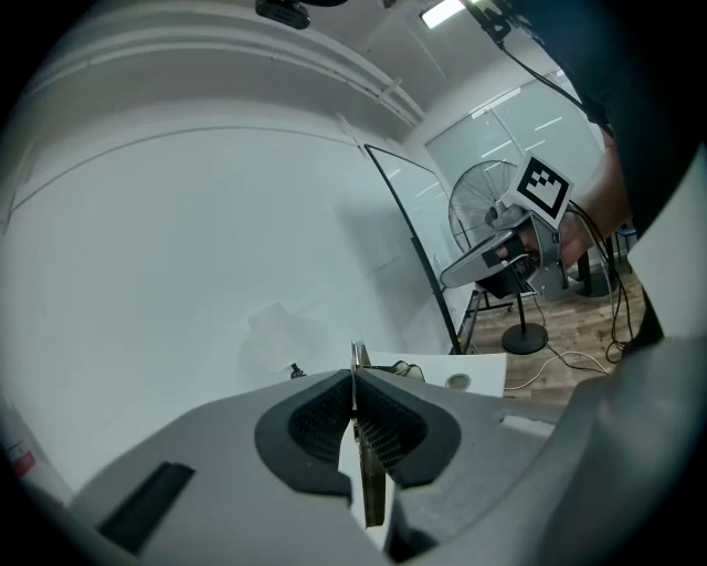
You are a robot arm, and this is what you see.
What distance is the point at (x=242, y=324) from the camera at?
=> 20.5 inches
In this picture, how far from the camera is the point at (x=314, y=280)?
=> 29.2 inches
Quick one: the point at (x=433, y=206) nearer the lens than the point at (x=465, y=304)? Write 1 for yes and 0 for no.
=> 1
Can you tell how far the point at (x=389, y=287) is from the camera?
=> 40.7 inches
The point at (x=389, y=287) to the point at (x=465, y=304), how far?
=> 54.3 inches
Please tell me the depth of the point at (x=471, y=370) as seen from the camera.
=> 14.3 inches
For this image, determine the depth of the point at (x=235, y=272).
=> 21.6 inches
